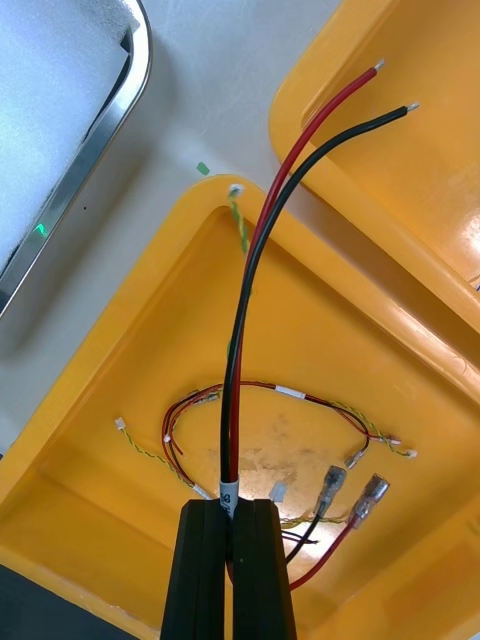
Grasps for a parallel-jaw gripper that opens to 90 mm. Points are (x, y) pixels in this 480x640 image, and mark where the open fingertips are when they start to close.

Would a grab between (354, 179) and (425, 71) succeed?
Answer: No

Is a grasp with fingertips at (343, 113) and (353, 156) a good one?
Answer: Yes

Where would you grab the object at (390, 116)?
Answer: [[298, 157], [445, 86]]

